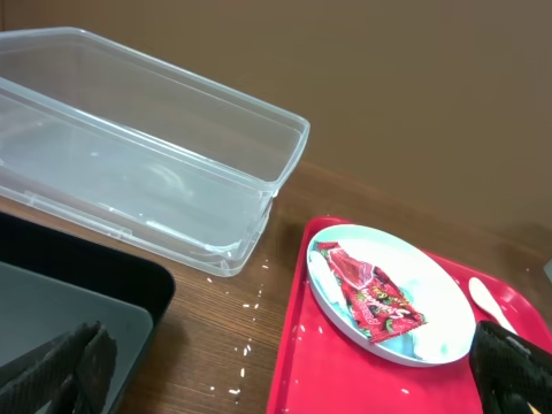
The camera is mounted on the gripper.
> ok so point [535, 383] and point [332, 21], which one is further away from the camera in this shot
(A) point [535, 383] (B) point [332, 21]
B
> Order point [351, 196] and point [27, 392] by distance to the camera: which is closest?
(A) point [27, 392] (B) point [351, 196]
A
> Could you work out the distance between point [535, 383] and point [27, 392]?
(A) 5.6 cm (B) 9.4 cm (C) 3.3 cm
B
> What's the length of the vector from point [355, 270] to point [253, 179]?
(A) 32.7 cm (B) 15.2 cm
B
